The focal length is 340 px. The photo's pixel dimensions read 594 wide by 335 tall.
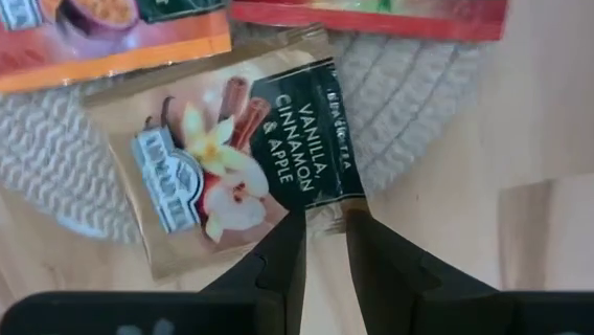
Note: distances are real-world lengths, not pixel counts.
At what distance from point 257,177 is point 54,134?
0.069m

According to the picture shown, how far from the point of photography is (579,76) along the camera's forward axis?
111 mm

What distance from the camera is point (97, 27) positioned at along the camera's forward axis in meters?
0.098

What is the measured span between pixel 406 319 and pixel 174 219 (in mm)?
76

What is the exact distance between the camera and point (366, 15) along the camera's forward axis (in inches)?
3.72

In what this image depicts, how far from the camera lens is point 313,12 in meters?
0.095

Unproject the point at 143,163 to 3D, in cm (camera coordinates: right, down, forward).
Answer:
(-4.8, -0.1, 10.7)

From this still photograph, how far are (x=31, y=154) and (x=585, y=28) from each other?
0.603 feet

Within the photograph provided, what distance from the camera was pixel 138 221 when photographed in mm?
113

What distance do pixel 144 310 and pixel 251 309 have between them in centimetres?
1.1

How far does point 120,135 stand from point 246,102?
1.67 inches

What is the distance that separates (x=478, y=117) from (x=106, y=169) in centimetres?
12.6

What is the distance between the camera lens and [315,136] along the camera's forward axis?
0.336 feet

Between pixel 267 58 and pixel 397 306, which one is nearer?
pixel 397 306

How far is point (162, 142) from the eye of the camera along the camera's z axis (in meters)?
0.104

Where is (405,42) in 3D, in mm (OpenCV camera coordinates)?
(32, -37, 99)

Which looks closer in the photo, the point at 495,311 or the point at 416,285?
the point at 495,311

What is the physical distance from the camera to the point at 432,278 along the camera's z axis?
0.064 m

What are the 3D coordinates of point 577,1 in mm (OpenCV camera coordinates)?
(87, -52, 105)

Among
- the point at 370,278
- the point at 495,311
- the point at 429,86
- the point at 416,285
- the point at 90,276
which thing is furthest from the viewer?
the point at 90,276

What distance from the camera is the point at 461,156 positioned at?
11.8 cm

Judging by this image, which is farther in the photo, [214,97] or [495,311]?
[214,97]

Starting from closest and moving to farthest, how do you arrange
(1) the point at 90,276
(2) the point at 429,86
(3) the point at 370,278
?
(3) the point at 370,278 → (2) the point at 429,86 → (1) the point at 90,276
